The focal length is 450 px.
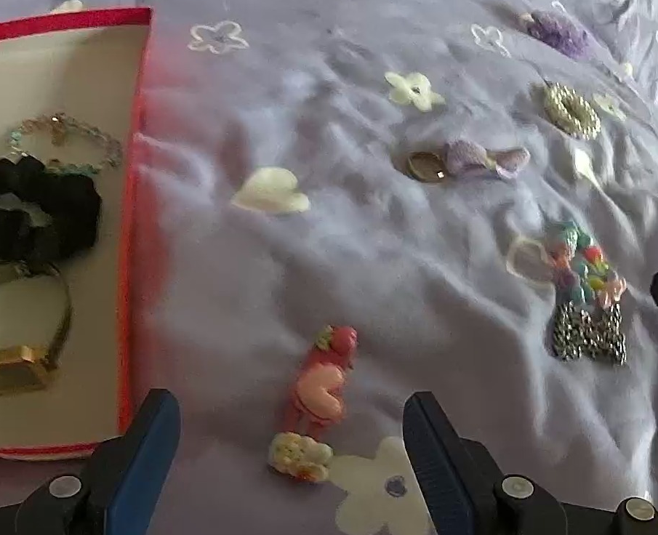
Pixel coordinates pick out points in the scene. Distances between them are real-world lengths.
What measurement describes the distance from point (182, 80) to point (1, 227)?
15.1 cm

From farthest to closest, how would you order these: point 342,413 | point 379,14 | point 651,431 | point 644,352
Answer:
1. point 379,14
2. point 644,352
3. point 651,431
4. point 342,413

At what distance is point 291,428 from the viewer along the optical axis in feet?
0.483

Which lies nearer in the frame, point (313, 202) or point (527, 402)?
point (527, 402)

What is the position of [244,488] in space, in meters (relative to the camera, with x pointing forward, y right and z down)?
(0.132, -0.027, 0.072)

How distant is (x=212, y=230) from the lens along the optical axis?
0.623 feet

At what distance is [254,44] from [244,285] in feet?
0.655

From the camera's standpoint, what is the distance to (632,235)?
0.261 meters

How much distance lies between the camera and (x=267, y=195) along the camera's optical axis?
21.4 cm

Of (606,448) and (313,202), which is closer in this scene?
(606,448)

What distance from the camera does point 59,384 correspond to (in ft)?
0.473

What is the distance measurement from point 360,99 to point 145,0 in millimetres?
205

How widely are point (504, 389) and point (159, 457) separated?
0.132 m

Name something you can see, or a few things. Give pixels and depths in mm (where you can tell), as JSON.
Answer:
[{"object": "black scrunchie", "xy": [21, 214], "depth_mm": 157}, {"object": "pink hair clip", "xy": [323, 389], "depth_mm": 150}, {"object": "pale beaded bracelet", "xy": [65, 142]}, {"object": "gold watch", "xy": [9, 342]}, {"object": "red box", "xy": [21, 26], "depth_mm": 233}]

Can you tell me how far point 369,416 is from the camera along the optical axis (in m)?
0.158

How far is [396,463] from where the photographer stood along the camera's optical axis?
14.8cm

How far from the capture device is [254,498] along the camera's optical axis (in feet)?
0.426

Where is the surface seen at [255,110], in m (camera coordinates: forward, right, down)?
(0.249, -0.042, -0.092)
